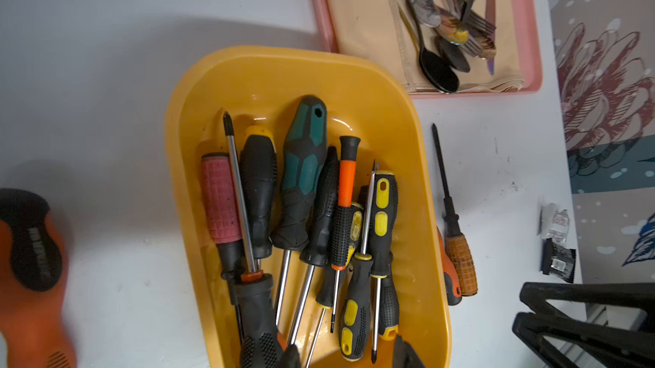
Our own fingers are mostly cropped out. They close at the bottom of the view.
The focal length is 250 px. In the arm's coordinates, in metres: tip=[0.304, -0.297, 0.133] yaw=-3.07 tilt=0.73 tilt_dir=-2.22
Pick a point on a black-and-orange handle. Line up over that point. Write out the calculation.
Black-and-orange handle: pixel (256, 321)
Where the gripper would land: (275, 291)
Gap right in the image ≈ -0.018 m
Gap up in the image ≈ -0.011 m
Image right, in the arm's axes = (cos(yaw), sin(yaw)) = (cos(-3.07), sin(-3.07)) = (-0.997, -0.072)
Image up, in the arm's axes = (-sin(yaw), cos(yaw)) = (0.072, -0.997)
Move = gap right × image right + gap up × image up = -0.018 × (-0.997, -0.072) + (-0.011) × (0.072, -0.997) = (0.017, 0.012) m
Goal = tip + move = (0.304, -0.297) + (0.017, 0.012) = (0.321, -0.285) m
Length of the move = √(0.017² + 0.012²) = 0.021 m
Already lined up (within 0.02 m)? 0.021 ≥ 0.02, so no
